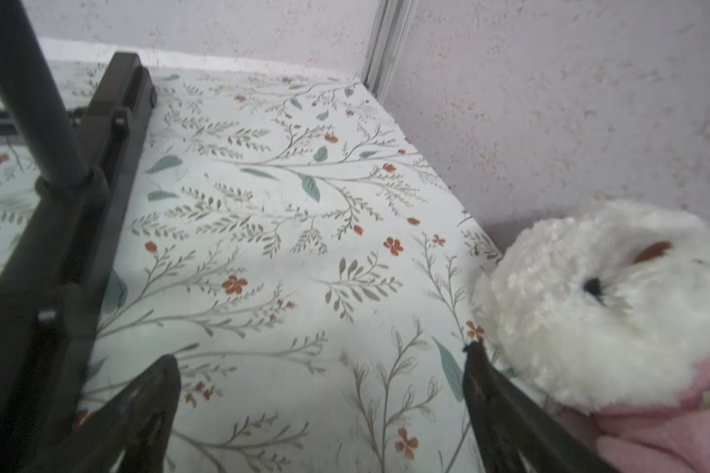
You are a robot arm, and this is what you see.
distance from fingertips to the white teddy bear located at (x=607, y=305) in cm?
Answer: ~15.0 cm.
